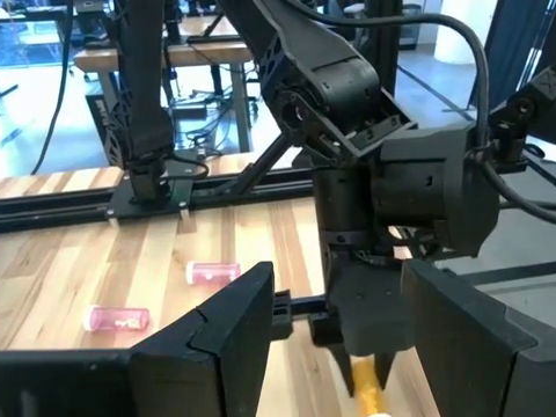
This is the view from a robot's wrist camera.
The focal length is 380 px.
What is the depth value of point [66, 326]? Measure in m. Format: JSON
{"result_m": 0.435}
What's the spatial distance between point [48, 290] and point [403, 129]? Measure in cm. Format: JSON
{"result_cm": 46.7}
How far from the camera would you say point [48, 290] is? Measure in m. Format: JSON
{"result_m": 0.486}
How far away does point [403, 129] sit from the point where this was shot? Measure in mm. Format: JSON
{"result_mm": 258}
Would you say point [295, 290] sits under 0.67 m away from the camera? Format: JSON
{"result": true}
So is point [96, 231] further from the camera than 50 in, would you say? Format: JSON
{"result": false}
